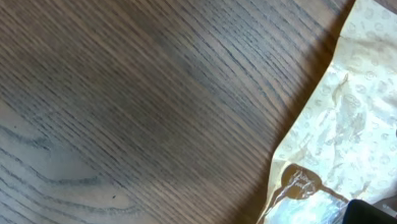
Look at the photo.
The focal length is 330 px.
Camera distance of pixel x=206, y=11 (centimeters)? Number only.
17.8
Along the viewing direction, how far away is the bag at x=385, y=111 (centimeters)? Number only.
18.1
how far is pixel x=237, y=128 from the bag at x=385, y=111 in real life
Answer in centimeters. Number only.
7.6
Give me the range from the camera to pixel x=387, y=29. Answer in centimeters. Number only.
18.8
